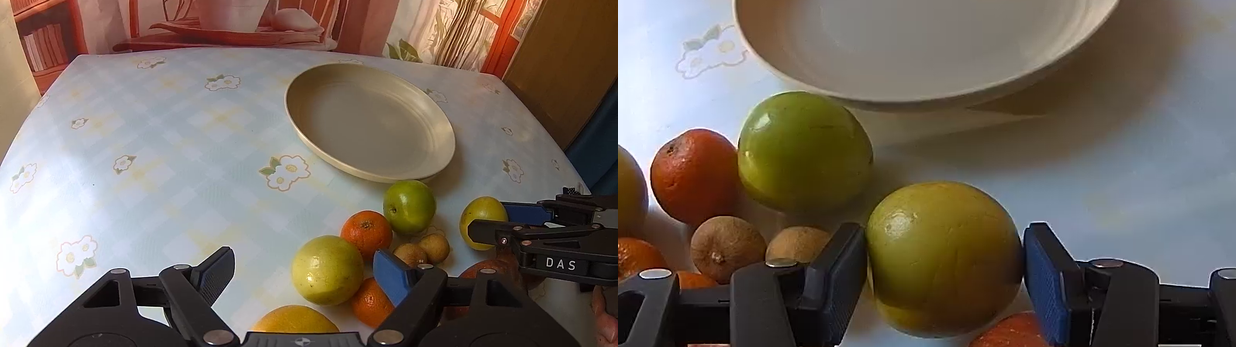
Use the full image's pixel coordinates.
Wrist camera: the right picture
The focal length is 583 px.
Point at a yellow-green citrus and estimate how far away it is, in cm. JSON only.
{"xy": [943, 256], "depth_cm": 13.0}
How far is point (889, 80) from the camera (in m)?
0.26
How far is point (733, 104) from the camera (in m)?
0.26
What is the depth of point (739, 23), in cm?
25.9
